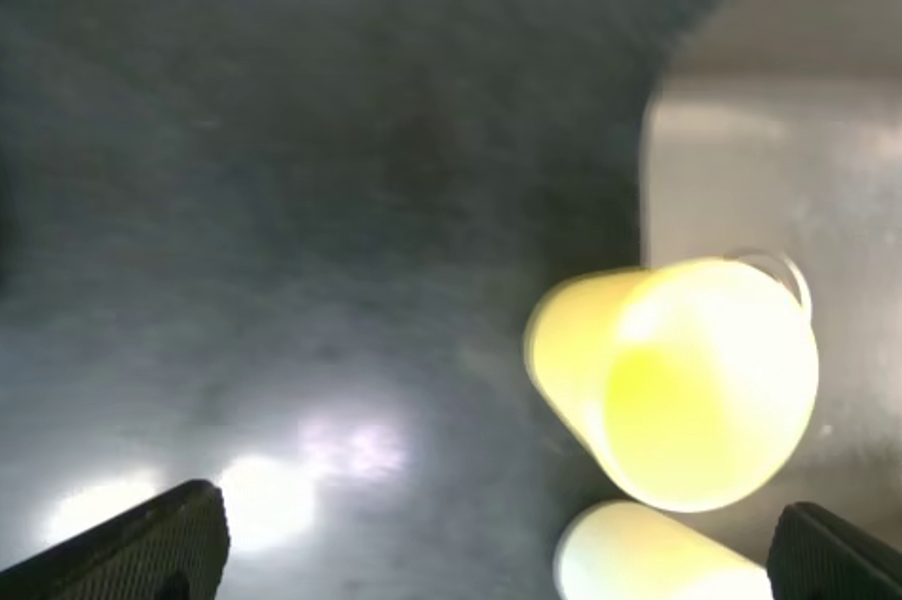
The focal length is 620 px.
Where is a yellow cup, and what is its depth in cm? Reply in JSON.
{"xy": [663, 405], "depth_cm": 22.8}
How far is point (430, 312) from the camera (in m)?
0.246
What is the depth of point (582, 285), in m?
0.238
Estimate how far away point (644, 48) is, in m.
0.265
